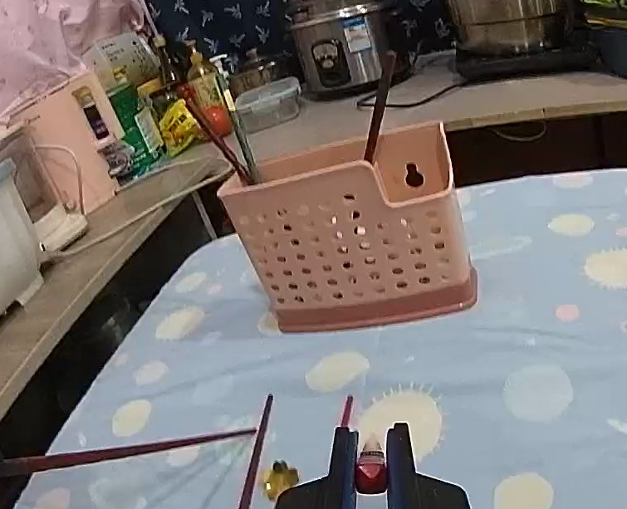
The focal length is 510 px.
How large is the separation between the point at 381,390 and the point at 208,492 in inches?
5.86

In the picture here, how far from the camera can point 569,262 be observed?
16.47 inches

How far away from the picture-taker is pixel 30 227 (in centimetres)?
63.3

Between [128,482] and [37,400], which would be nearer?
[128,482]

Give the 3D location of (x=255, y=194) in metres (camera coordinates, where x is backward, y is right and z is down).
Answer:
(-0.407, -0.046, -0.048)

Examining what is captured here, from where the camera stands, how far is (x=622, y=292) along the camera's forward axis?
36.0cm

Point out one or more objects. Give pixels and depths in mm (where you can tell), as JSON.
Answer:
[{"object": "rice cooker", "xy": [346, 34], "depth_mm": 1018}, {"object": "bright red chopstick", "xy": [371, 467]}, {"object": "basket", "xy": [346, 242], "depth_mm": 409}]

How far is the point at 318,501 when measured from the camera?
85 mm

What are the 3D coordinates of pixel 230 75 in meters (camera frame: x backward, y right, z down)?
(-1.317, -0.229, -0.483)

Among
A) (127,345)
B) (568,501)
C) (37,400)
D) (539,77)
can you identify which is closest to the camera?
(568,501)

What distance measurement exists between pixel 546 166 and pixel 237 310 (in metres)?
0.639

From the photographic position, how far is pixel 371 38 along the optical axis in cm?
103.0

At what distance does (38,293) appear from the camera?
0.639 metres

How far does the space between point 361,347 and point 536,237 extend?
209 mm

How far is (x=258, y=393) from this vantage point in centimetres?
41.5

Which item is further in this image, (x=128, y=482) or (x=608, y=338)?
(x=128, y=482)

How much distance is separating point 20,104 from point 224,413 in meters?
0.908

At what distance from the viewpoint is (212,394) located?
0.435 metres
